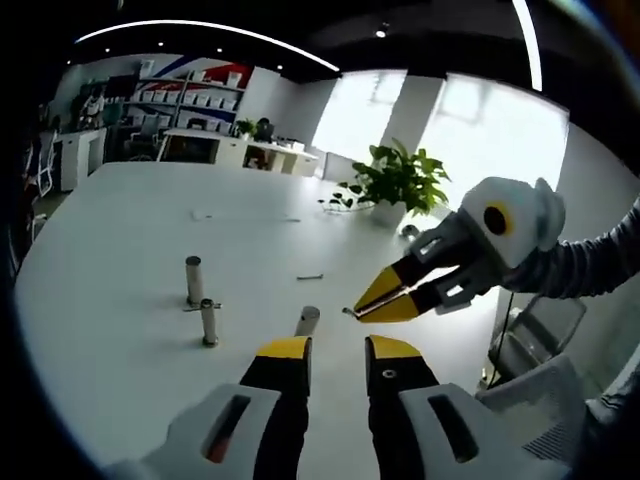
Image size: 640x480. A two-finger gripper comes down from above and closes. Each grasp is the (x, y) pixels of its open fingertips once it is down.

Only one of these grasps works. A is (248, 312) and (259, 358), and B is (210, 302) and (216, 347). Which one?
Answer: B

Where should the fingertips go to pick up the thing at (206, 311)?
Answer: [[193, 322], [230, 325]]

